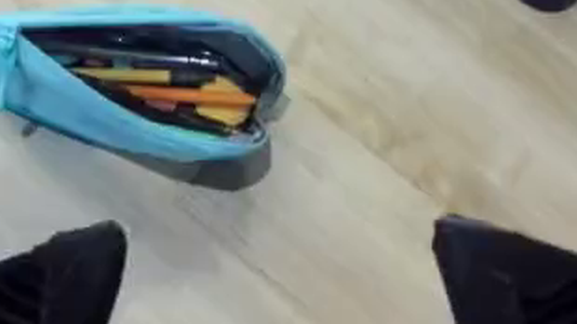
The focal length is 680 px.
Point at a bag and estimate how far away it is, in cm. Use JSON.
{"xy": [34, 47], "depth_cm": 44.9}
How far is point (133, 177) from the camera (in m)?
0.529
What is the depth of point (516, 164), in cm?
55.8
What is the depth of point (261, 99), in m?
0.517
